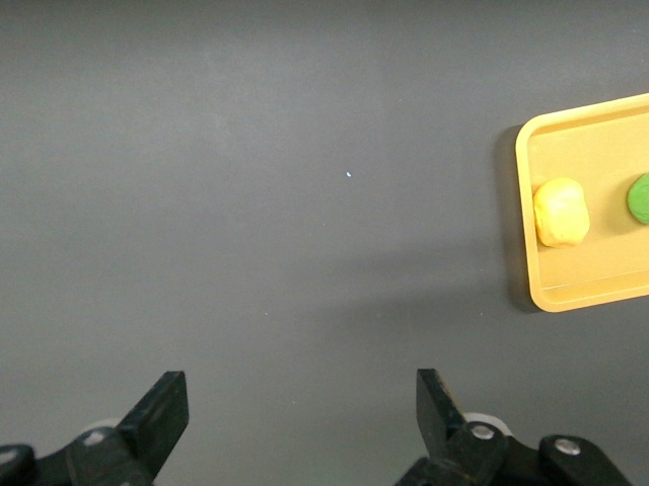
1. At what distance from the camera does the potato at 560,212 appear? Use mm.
482 millimetres.
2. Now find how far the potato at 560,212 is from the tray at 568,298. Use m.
0.131 metres.
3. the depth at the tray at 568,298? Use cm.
53.3 centimetres.
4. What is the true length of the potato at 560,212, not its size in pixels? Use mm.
84 millimetres.
